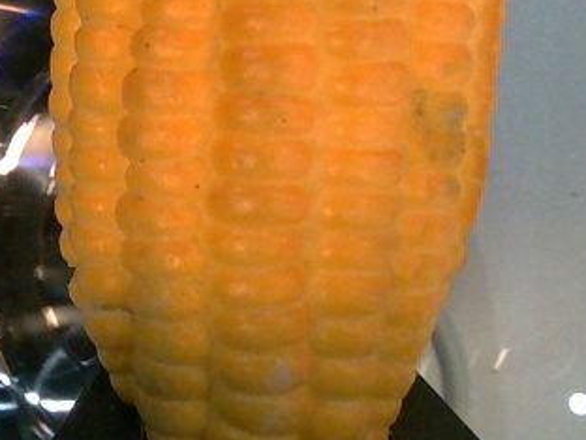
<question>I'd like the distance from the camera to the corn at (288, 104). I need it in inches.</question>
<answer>~2.5 in</answer>
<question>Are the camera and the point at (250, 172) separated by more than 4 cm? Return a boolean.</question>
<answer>true</answer>
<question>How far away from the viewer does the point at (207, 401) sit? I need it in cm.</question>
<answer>~7.1 cm</answer>
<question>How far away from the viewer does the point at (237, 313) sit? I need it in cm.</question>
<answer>~6.8 cm</answer>
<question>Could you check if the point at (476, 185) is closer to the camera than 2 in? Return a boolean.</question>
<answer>false</answer>
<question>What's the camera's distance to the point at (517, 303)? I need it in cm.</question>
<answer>~30.2 cm</answer>
